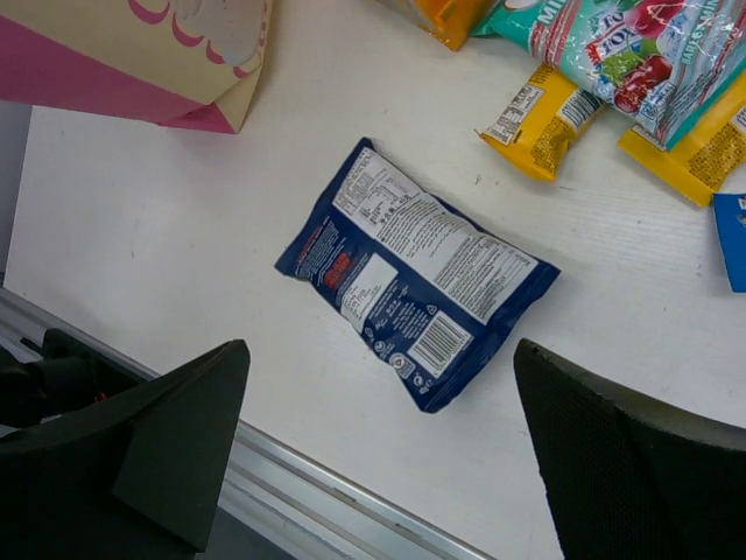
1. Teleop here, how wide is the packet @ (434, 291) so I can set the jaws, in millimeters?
115 millimeters
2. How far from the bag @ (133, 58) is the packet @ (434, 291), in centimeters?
27.8 centimeters
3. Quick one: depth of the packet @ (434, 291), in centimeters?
31.5 centimeters
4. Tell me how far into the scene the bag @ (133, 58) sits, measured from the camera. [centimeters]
33.4 centimeters
